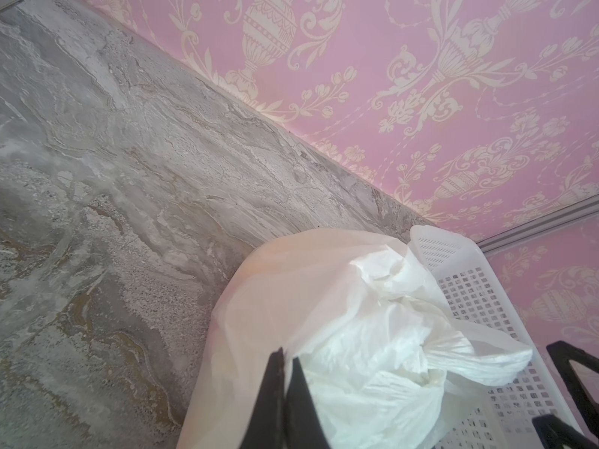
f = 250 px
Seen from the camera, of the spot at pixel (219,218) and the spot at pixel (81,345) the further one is the spot at pixel (219,218).
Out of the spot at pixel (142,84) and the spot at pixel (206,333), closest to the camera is the spot at pixel (206,333).
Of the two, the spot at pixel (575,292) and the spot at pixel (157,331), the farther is the spot at pixel (575,292).
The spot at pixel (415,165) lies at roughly 24 inches from the camera.
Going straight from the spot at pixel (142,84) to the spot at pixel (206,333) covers 13 inches.
